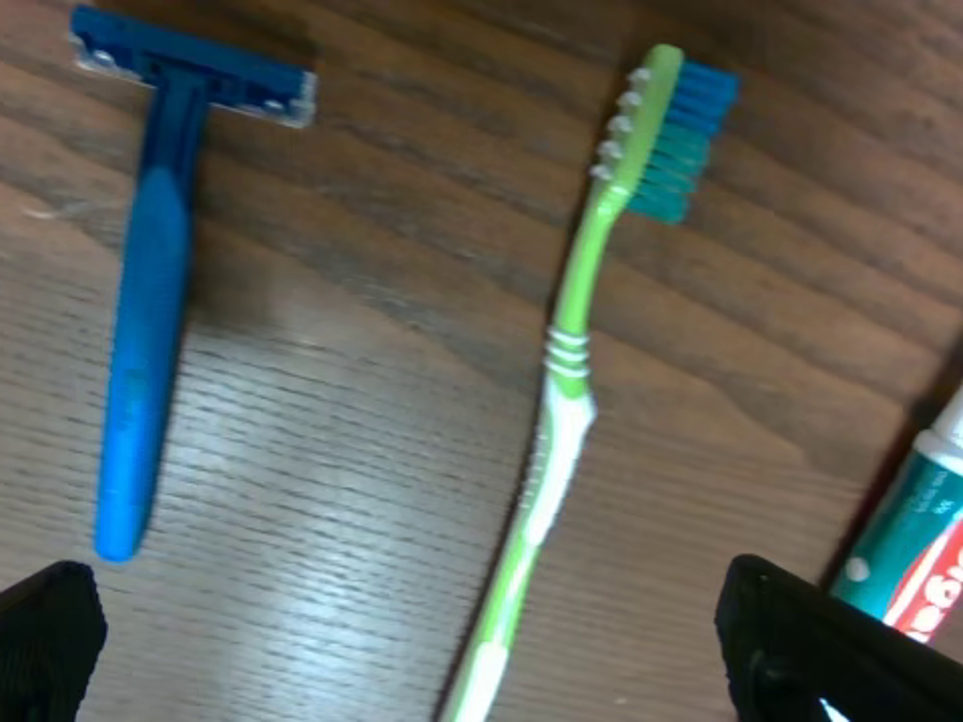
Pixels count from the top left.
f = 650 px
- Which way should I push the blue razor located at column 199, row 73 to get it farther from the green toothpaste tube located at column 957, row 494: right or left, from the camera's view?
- left
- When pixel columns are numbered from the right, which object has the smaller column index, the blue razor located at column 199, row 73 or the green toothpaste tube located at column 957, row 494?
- the green toothpaste tube
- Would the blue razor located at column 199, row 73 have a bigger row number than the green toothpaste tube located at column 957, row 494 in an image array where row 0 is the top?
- no
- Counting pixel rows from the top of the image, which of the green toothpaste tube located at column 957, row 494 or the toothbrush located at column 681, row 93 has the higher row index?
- the green toothpaste tube
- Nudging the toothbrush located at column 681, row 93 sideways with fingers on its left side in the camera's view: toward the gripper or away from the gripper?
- away from the gripper
